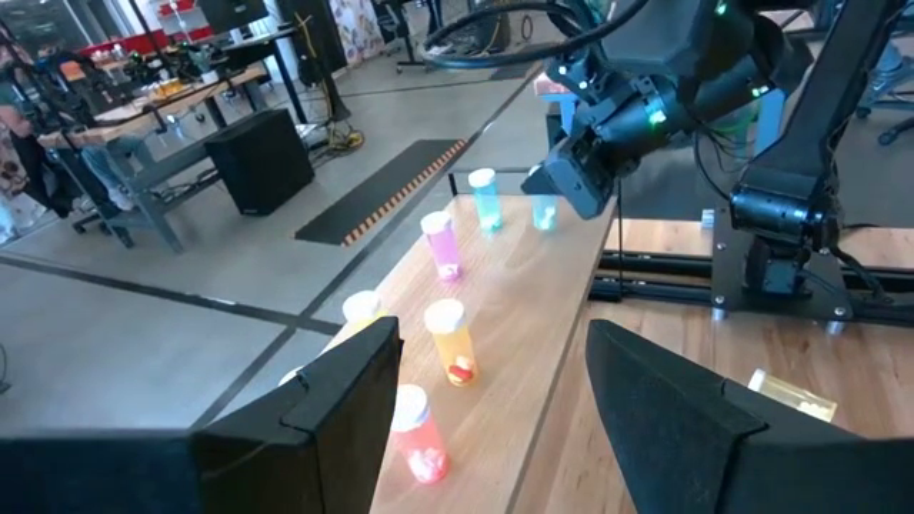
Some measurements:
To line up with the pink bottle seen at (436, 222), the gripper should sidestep left.
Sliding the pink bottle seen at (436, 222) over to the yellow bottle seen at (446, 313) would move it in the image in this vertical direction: down.
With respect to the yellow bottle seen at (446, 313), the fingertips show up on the right side of the frame.
